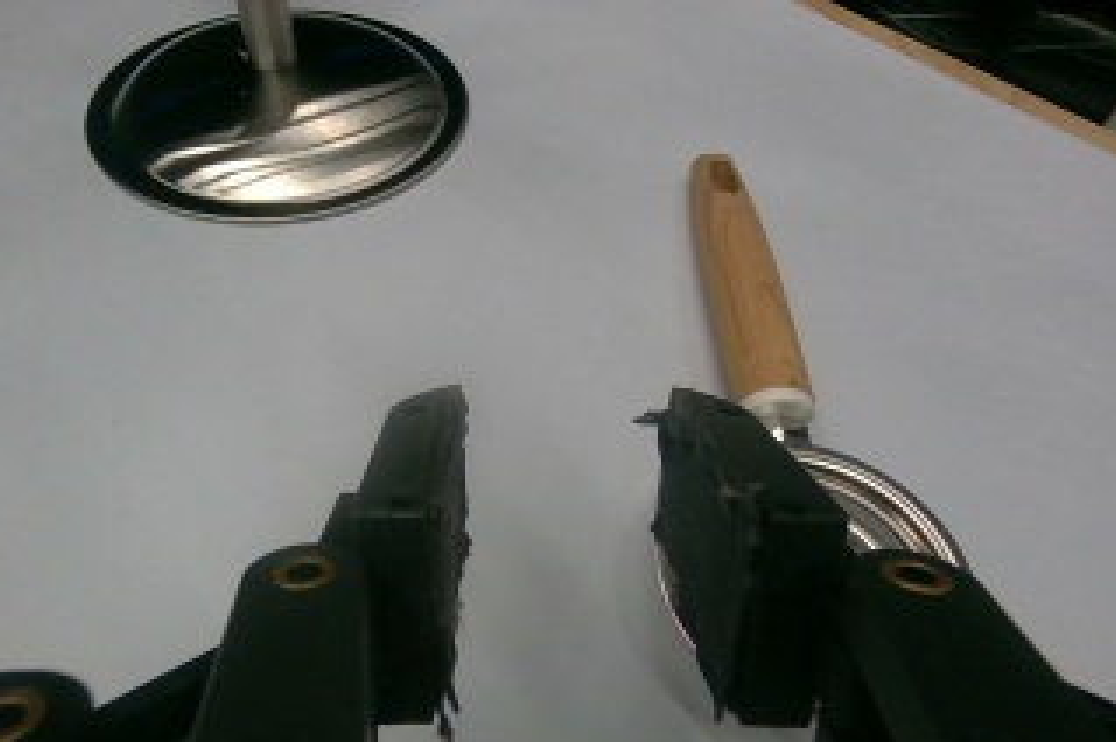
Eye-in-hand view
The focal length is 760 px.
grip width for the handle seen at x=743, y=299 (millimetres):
22
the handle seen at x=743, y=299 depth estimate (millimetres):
223
